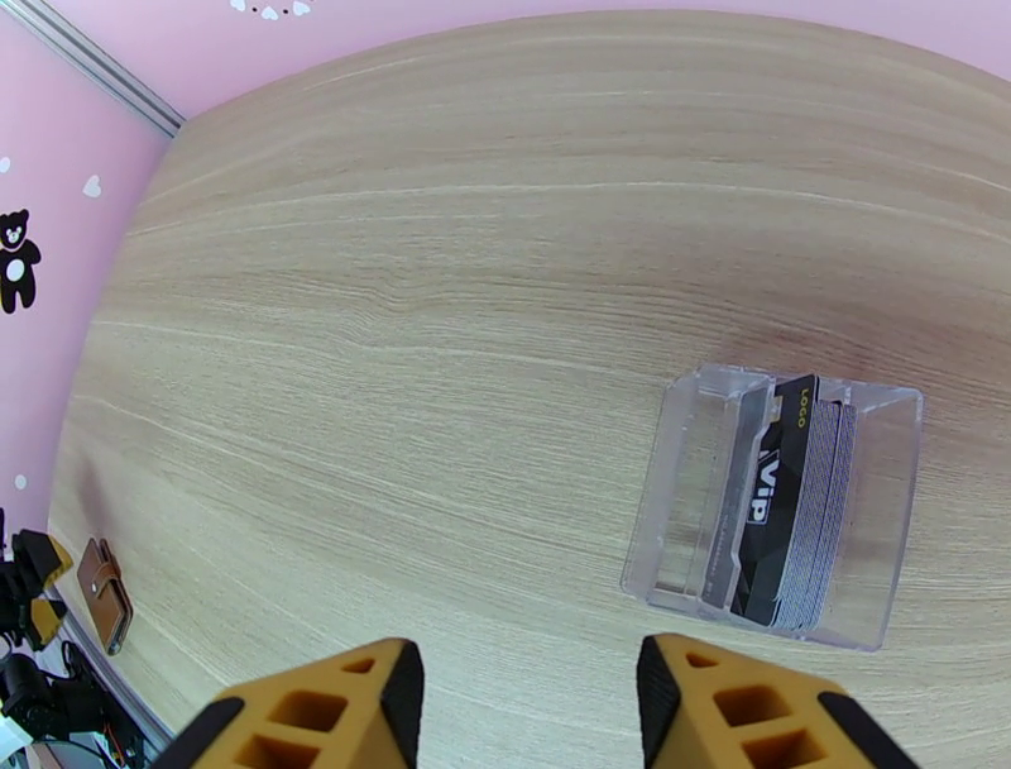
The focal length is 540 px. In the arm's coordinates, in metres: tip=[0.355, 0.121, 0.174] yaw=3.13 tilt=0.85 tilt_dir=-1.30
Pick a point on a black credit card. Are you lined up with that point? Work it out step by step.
Black credit card: at (766, 535)
Where the gripper would land if lowered straight down: (641, 603)
Error right in the image ≈ 0.056 m
Error up in the image ≈ 0.026 m
Image right, in the arm's axes = (cos(yaw), sin(yaw)) = (cos(3.13), sin(3.13)) = (-1.000, 0.012)
Image up, in the arm's axes = (-sin(yaw), cos(yaw)) = (-0.012, -1.000)
Move = error right × image right + error up × image up = 0.056 × (-1.000, 0.012) + 0.026 × (-0.012, -1.000) = (-0.056, -0.025) m
New position = tip + move = (0.355, 0.121) + (-0.056, -0.025) = (0.299, 0.096) m
Length of the move = √((-0.056)² + (-0.025)²) = 0.061 m
Lined up (within 0.02 m)? 0.061 ≥ 0.02, so no
